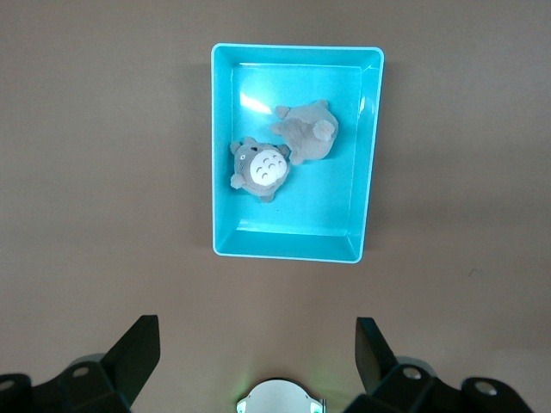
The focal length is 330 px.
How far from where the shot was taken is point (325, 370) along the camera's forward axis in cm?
71.6

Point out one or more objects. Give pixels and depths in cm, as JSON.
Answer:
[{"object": "white belly", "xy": [263, 168], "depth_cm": 53.7}, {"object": "blue container", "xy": [286, 249], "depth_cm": 56.9}]

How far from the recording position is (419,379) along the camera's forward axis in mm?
101

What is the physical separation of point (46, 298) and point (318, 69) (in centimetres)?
72.2

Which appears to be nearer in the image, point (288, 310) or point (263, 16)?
point (263, 16)

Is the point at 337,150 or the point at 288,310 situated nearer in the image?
the point at 337,150

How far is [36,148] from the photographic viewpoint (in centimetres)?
62.2

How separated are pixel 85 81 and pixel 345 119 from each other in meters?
0.464

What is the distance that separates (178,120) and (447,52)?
1.536 ft

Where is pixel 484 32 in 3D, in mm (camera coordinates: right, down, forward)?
(330, -286, 530)

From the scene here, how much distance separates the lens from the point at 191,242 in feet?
2.150

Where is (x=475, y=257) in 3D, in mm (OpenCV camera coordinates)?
(375, 90, 630)

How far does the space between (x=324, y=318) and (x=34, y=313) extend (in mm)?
624

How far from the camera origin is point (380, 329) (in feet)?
2.238

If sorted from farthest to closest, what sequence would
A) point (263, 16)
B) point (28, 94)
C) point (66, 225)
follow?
point (66, 225) → point (28, 94) → point (263, 16)

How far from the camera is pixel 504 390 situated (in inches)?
3.73

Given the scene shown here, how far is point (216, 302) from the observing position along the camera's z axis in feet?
2.255

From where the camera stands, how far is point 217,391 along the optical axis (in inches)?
29.43
